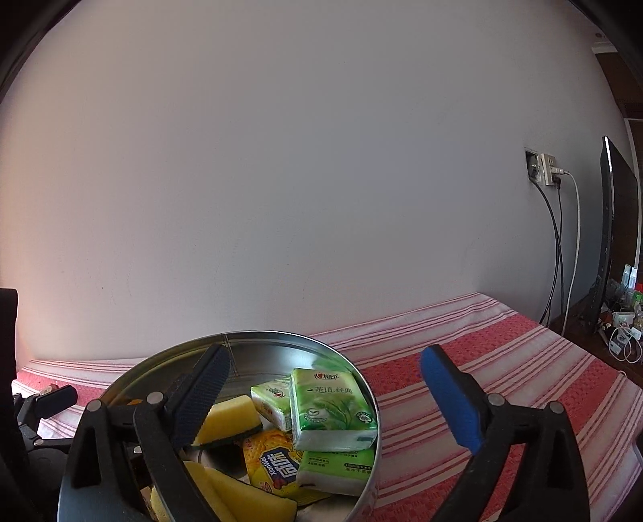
Estimate the distance between the camera and the point at (438, 278).
A: 57 cm
B: 82 cm
C: 40 cm
Answer: C
Estimate the distance between the camera and the point at (200, 175).
A: 46 cm
B: 28 cm
Answer: B
Estimate the distance between the camera and the point at (365, 109).
A: 169 cm
B: 95 cm
C: 53 cm
D: 30 cm
Answer: D
Estimate the distance between the camera and the point at (342, 400).
A: 6 cm
B: 9 cm
C: 22 cm
D: 14 cm
Answer: D
Estimate the distance between the camera and the point at (361, 408).
A: 23 cm
B: 38 cm
C: 14 cm
D: 64 cm
Answer: C
Estimate the distance between the camera and the point at (233, 207).
A: 17 cm
B: 10 cm
C: 54 cm
D: 31 cm
Answer: D
How far off is the point at (131, 355) from whoever took this picture?
A: 20 cm
B: 33 cm
Answer: B
how far the point at (233, 207) from the point at (342, 400)
A: 56 cm
B: 13 cm
C: 27 cm
D: 117 cm
Answer: C
